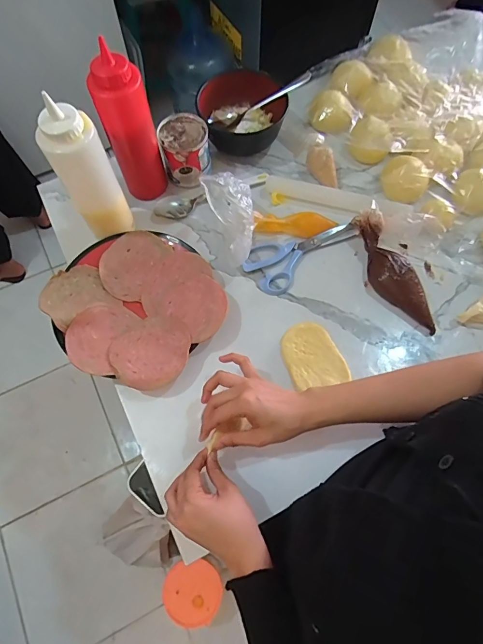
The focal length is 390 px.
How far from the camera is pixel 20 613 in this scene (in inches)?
44.24

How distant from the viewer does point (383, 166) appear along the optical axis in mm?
633

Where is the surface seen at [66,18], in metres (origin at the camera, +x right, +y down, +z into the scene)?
(-0.558, -0.972, 1.245)

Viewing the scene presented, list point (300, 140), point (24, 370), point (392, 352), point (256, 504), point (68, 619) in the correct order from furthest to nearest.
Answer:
1. point (24, 370)
2. point (68, 619)
3. point (300, 140)
4. point (392, 352)
5. point (256, 504)

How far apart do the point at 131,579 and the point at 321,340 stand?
107.4 centimetres

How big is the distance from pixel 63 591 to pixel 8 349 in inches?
30.63

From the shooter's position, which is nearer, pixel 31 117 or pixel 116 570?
pixel 116 570

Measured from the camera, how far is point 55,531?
3.950 ft

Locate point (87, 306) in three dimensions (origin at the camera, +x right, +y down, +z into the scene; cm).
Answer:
(-21.0, -2.1, 53.1)

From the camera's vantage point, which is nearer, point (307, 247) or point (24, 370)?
point (307, 247)

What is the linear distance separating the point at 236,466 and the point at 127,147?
1.464ft

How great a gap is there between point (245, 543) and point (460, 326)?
0.394 m

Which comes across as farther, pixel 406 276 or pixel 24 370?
pixel 24 370

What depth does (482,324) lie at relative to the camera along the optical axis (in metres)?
0.533

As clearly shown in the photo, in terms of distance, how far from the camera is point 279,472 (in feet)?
1.545

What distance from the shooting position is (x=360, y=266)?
1.882 feet

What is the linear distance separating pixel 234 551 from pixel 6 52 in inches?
62.79

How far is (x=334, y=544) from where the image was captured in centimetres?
27.4

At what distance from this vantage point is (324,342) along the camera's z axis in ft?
1.724

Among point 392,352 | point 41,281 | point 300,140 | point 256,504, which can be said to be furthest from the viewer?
point 41,281

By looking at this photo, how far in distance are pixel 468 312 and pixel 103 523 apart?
3.946ft

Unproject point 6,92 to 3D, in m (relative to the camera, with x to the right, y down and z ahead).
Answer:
(-0.814, -0.794, 1.347)

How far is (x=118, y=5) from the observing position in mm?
1345
